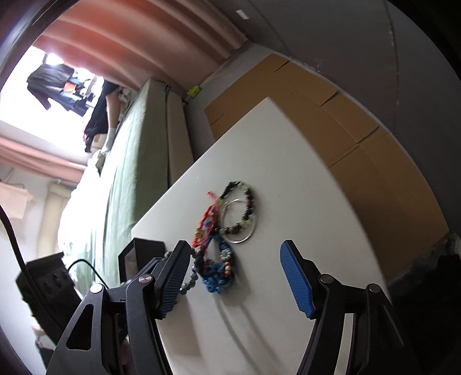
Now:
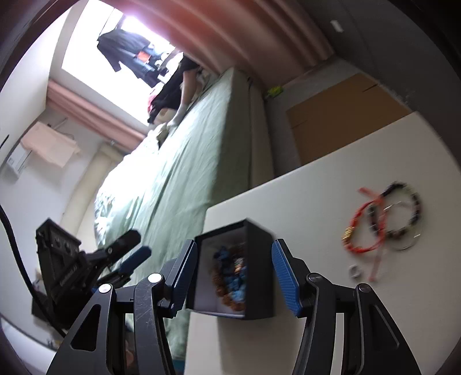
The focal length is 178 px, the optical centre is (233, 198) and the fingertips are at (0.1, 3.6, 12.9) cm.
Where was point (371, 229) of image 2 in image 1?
[215, 228]
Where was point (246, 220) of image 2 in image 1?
[135, 238]
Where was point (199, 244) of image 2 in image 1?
[123, 260]
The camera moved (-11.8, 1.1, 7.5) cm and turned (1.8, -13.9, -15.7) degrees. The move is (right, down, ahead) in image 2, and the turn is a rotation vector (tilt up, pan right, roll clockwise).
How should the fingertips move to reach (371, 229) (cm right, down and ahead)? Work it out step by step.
Match in image 1: (215, 228)
Lens distortion: too large to triangulate
Estimated depth ≈ 13.4 cm
Right of the camera ≈ 13.6 cm
Down from the camera ≈ 3.1 cm
Offset = (right, down, depth) - fingertips = (13.6, 3.1, 13.4) - (0.1, 3.6, 12.9) = (13.5, -0.5, 0.5) cm
Between the fingers? no
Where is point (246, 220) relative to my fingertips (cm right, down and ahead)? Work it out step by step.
Match in image 1: (135, 238)
Lens distortion: too large to triangulate
Estimated depth ≈ 19.4 cm
Right of the camera = (x - centre x) · depth / focal length = (246 - 233) · 19.4 / 178 = 1.4 cm
Down from the camera = (y - centre y) · depth / focal length = (220 - 198) · 19.4 / 178 = 2.4 cm
Offset = (right, down, depth) - fingertips = (1.4, 2.4, 19.4) - (0.1, 3.6, 12.9) = (1.3, -1.2, 6.5) cm
Between the fingers? no
